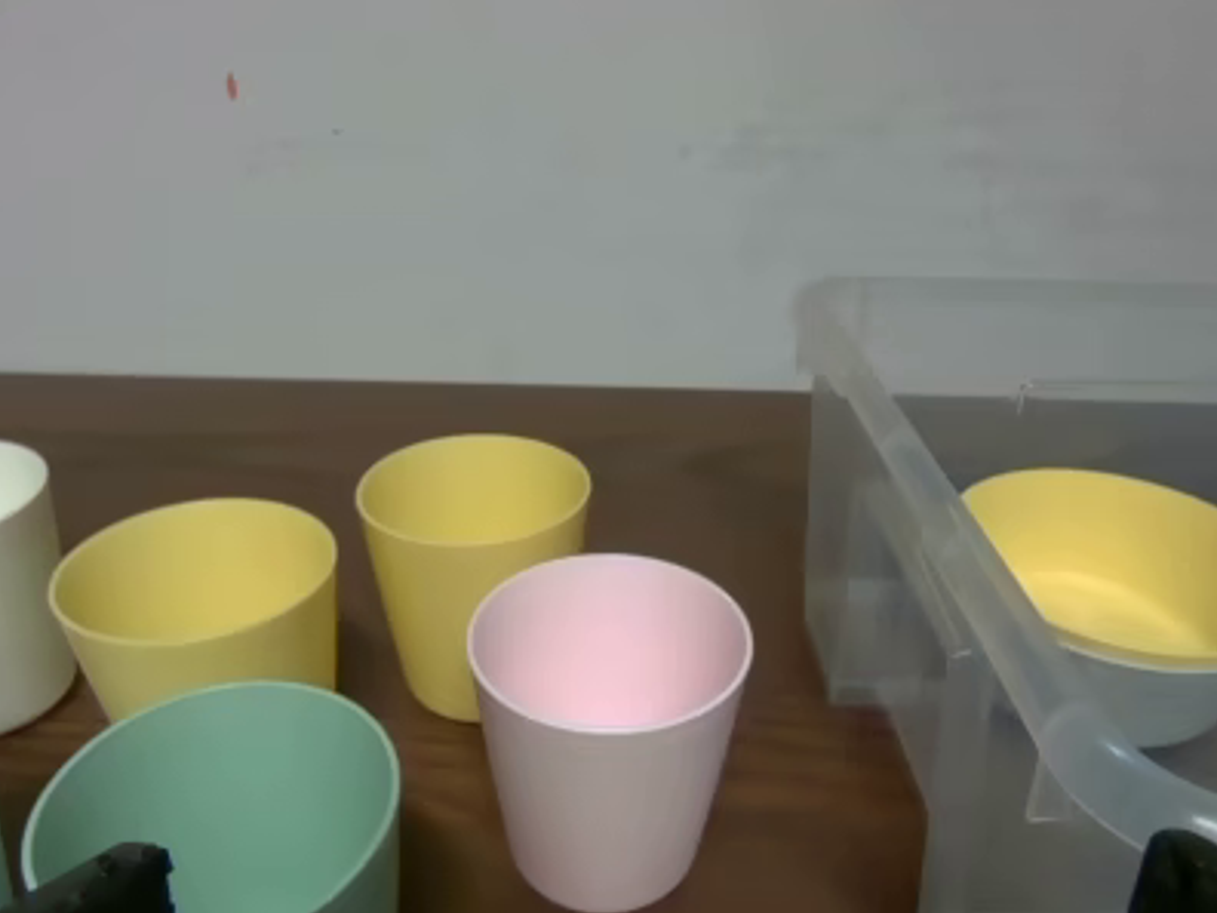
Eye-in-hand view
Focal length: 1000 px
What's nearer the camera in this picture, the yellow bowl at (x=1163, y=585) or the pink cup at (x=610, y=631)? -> The pink cup
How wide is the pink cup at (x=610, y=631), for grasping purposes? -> 2.6 inches
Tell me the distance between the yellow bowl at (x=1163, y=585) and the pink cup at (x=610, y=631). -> 8.7 inches
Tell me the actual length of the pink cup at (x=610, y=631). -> 3.9 inches
